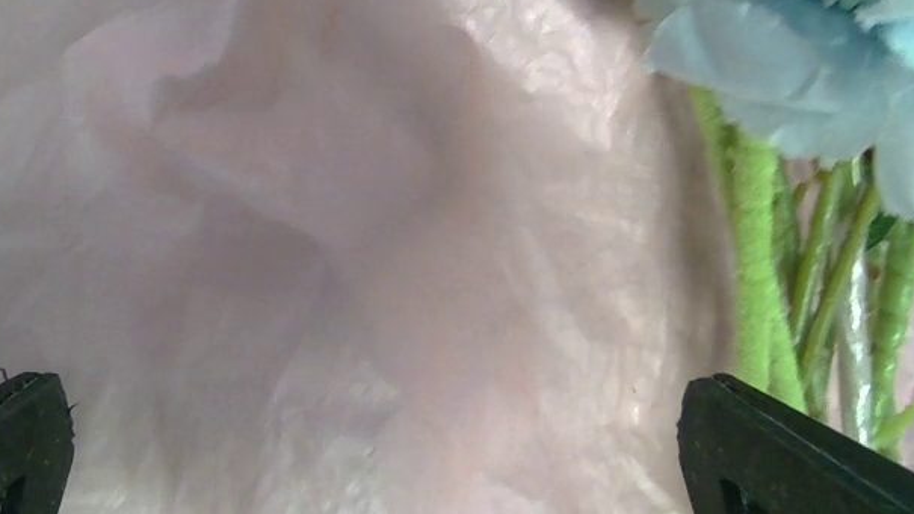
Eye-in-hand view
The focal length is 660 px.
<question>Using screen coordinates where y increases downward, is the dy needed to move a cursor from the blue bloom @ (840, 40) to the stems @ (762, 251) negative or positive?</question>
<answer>positive</answer>
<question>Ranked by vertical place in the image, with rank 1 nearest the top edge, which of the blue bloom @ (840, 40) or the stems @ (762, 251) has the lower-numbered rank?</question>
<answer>the blue bloom</answer>
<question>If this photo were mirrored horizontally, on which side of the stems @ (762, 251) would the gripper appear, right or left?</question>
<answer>right</answer>
